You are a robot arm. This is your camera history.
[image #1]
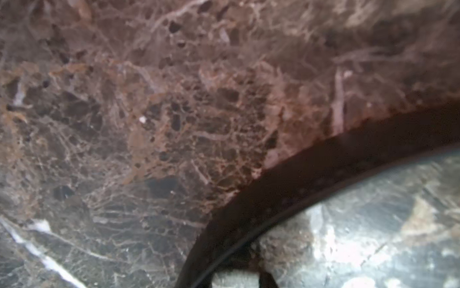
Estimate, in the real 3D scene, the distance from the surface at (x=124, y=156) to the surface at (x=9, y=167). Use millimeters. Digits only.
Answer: 54
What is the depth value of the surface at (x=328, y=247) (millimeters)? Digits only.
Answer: 85
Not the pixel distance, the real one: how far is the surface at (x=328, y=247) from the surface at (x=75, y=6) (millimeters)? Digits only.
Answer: 125
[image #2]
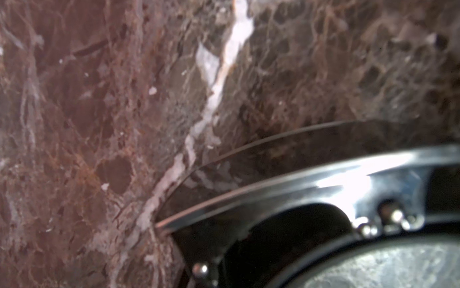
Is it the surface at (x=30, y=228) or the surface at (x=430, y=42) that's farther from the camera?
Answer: surface at (x=30, y=228)
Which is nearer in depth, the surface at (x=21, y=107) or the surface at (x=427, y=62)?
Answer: surface at (x=427, y=62)
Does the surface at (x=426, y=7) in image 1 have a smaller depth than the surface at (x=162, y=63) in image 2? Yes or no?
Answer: yes
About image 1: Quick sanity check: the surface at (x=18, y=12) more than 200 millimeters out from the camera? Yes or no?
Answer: no
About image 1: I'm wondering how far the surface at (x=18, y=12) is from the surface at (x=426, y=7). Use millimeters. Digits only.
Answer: 137
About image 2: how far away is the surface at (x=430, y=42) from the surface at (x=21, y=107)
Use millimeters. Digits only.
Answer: 162
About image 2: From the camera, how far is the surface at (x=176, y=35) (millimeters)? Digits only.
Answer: 88
